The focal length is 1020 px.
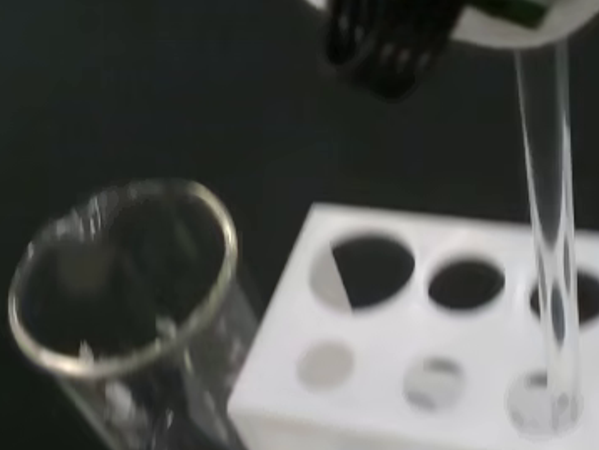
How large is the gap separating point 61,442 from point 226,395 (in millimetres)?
109

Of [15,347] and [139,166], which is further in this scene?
[139,166]

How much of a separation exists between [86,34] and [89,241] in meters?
0.258

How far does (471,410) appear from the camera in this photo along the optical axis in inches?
9.80

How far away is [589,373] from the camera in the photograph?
247 mm

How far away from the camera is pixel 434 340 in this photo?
0.872 feet

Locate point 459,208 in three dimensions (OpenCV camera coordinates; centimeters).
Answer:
(6.5, -0.7, 41.2)

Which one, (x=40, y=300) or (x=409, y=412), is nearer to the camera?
(x=409, y=412)

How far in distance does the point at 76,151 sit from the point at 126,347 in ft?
0.584

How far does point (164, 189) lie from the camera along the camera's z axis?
12.55 inches

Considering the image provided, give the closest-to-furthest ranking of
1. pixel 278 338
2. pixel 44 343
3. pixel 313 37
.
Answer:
pixel 278 338
pixel 44 343
pixel 313 37

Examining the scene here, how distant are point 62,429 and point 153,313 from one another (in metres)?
0.076

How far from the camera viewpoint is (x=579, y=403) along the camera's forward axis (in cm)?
24.2

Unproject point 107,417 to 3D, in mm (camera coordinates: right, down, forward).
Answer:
(-55, 56, 299)

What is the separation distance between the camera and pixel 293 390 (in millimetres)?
266

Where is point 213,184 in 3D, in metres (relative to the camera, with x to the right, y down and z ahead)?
(-0.038, -0.018, 0.456)

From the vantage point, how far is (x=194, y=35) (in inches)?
20.97

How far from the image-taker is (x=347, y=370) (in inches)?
10.93

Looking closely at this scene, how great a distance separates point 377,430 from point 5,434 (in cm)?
19.2

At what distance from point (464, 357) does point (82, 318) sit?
128mm

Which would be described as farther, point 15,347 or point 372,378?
point 15,347

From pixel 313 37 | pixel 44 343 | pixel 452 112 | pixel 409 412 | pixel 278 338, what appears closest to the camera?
pixel 409 412

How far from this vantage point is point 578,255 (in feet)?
0.894
